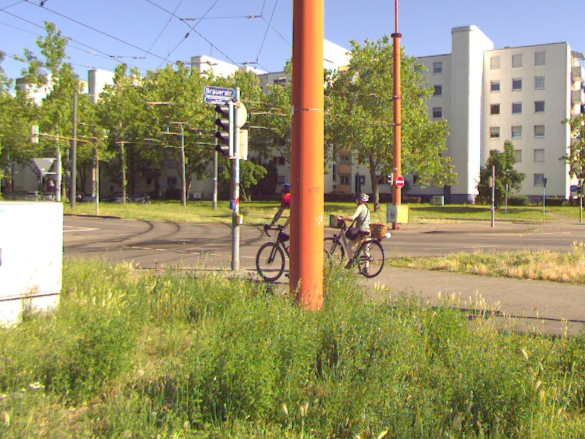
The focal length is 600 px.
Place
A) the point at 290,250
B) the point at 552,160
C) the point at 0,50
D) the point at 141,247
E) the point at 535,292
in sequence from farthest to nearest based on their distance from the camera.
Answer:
the point at 552,160
the point at 0,50
the point at 141,247
the point at 535,292
the point at 290,250

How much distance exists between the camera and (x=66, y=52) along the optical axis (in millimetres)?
47912

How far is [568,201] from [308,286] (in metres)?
59.4

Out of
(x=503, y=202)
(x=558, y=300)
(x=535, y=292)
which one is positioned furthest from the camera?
(x=503, y=202)

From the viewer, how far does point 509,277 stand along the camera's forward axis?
11038mm

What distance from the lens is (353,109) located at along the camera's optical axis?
51.1 metres

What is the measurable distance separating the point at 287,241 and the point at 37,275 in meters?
3.00

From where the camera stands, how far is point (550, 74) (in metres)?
67.1

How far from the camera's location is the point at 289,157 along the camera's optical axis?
761cm

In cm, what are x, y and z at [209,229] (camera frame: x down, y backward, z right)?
(42, -2761, -375)

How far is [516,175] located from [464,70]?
16700 mm

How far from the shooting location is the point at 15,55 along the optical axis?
4512 cm

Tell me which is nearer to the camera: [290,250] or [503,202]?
[290,250]

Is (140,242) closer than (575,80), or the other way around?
(140,242)

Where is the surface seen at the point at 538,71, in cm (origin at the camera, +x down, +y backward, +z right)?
(-1683, -6783, 2924)

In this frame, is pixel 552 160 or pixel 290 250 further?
pixel 552 160

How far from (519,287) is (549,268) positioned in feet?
6.78

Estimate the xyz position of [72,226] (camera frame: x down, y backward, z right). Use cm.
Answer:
(30, -2974, -1051)

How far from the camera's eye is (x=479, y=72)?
71.5 m

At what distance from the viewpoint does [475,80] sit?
7001cm

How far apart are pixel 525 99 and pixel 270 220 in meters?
65.6

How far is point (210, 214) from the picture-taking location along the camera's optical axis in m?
40.6

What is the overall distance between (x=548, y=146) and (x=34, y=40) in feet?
178
